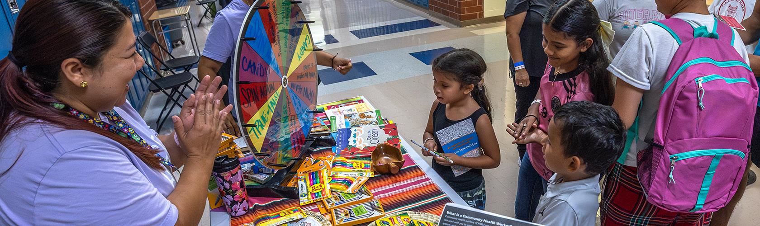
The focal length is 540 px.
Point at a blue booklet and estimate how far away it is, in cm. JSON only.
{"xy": [460, 143], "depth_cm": 197.5}
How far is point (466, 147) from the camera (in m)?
1.972
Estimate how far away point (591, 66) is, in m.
1.781
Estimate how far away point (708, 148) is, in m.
1.424
